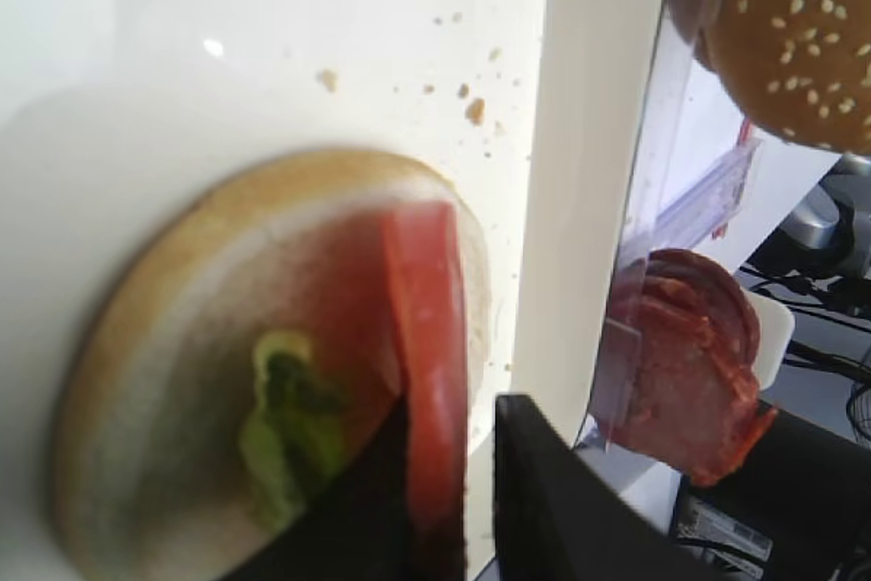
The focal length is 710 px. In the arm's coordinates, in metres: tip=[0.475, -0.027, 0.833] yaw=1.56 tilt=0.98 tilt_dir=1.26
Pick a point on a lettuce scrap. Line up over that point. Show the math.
Lettuce scrap: pixel (293, 431)
Going straight down, the gripper lands at: (301, 356)
Offset right in the picture ≈ -0.017 m
Offset up in the picture ≈ 0.006 m (as if seen from straight overhead; perspective puts the point's pixel below the landing spot)
Picture right, in the arm's axes = (cos(yaw), sin(yaw)) = (cos(1.56), sin(1.56)) = (0.011, 1.000)
Picture up, in the arm's axes = (-sin(yaw), cos(yaw)) = (-1.000, 0.011)
Move = offset right · picture right + offset up · picture up = -0.017 · (0.011, 1.000) + 0.006 · (-1.000, 0.011) = (-0.006, -0.017) m
Target = tip + move = (0.475, -0.027) + (-0.006, -0.017) = (0.469, -0.044) m
Distance to move = √((-0.006)² + (-0.017)²) = 0.018 m
Lined up before the move (within 0.02 m)? 0.018 < 0.02, so yes
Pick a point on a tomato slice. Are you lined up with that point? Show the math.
Tomato slice: pixel (427, 360)
Going straight down, the gripper lands at: (301, 356)
Offset right in the picture ≈ -0.011 m (as if seen from straight overhead; perspective puts the point's pixel right of the landing spot)
Offset up in the picture ≈ 0.028 m
Picture right, in the arm's axes = (cos(yaw), sin(yaw)) = (cos(1.56), sin(1.56)) = (0.011, 1.000)
Picture up, in the arm's axes = (-sin(yaw), cos(yaw)) = (-1.000, 0.011)
Move = offset right · picture right + offset up · picture up = -0.011 · (0.011, 1.000) + 0.028 · (-1.000, 0.011) = (-0.028, -0.011) m
Target = tip + move = (0.475, -0.027) + (-0.028, -0.011) = (0.447, -0.038) m
Distance to move = √((-0.028)² + (-0.011)²) = 0.030 m
Lined up (within 0.02 m)? 0.030 ≥ 0.02, so no
